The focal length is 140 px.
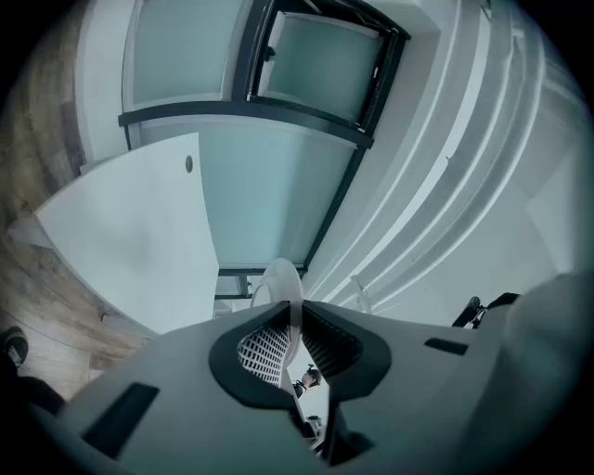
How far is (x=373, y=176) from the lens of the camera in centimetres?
83.1

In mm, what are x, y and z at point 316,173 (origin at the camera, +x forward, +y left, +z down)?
(1011, -148, -476)

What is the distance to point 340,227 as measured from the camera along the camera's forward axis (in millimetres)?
1202

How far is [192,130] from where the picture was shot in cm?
60.5

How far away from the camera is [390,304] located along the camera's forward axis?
3.594ft

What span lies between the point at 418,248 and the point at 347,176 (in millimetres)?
729

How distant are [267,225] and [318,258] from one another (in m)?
0.692

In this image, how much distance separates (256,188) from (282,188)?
19.9 cm

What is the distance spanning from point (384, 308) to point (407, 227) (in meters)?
0.837

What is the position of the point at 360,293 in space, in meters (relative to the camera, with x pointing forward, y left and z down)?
(1.171, -0.579, 0.529)

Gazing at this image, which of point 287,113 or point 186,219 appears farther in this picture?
point 287,113

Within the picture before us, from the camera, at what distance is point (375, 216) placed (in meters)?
1.018

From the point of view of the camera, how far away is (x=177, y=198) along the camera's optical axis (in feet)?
1.240

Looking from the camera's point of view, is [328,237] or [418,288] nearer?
[418,288]

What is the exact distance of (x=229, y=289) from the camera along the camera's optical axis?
2205 mm

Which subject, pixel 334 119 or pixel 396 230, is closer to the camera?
pixel 334 119

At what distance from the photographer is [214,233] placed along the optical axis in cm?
123.2

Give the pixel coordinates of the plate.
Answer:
(281, 283)
